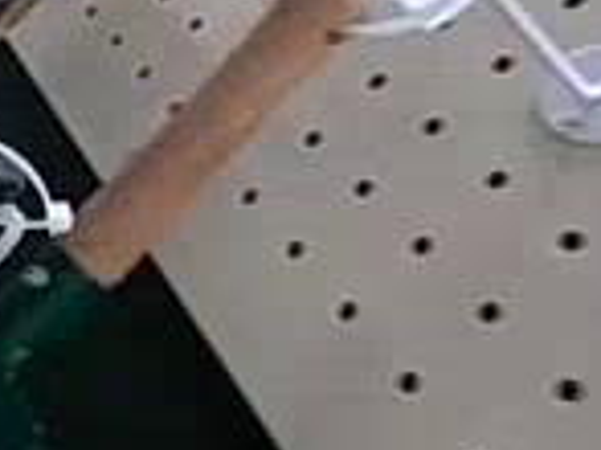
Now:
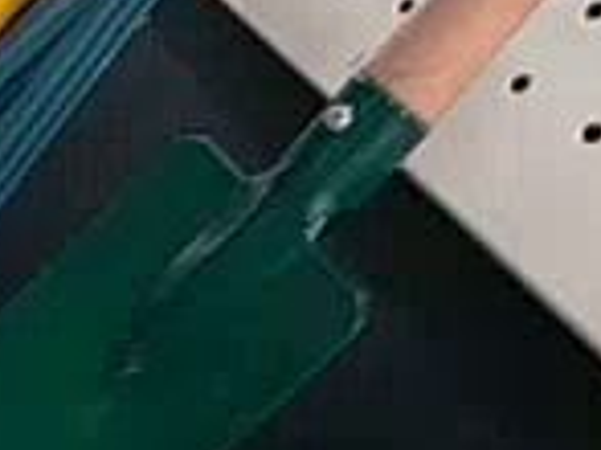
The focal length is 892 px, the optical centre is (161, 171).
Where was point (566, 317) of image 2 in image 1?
[253, 407]
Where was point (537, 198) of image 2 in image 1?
[247, 301]
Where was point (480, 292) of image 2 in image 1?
[198, 377]
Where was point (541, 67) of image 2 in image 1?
[265, 184]
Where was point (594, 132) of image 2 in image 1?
[296, 249]
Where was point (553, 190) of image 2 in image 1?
[260, 295]
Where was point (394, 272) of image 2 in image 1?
[137, 352]
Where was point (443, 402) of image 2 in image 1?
out of view
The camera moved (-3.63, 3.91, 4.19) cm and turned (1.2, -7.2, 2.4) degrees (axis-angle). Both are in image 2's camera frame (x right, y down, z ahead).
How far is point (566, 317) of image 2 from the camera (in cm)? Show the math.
In image 1: (253, 407)
Lens distortion: small
Without the rotation = (253, 407) rotated by (-1.2, 7.2, -2.4) degrees = (380, 426)
Shift in x = 380 - 566 = -186 px
Pixels from centre = 380 - 161 = 219 px
Depth = (focal length · move right - pixels from centre · move ahead) / shift = (892 · (-3.63) - 219 · 4.19) / (-186) = (-3237.96 - 917.61) / (-186) = -4155.57 / (-186) = 22.3 cm
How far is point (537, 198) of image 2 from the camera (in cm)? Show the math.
In image 1: (247, 301)
Lens distortion: small
Without the rotation = (247, 301) rotated by (-1.2, 7.2, -2.4) degrees = (369, 317)
Shift in x = 369 - 537 = -168 px
Pixels from centre = 369 - 161 = 208 px
Depth = (focal length · move right - pixels from centre · move ahead) / shift = (892 · (-3.63) - 208 · 4.19) / (-168) = (-3237.96 - 871.52) / (-168) = -4109.48 / (-168) = 24.5 cm
